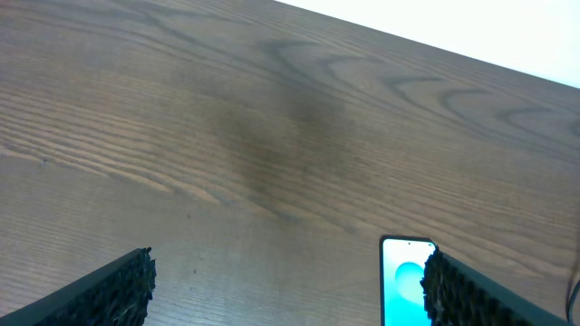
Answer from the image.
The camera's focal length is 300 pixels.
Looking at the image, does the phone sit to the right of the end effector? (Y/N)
Y.

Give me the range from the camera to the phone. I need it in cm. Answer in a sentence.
Judging by eye, the phone is 37.6 cm from the camera.

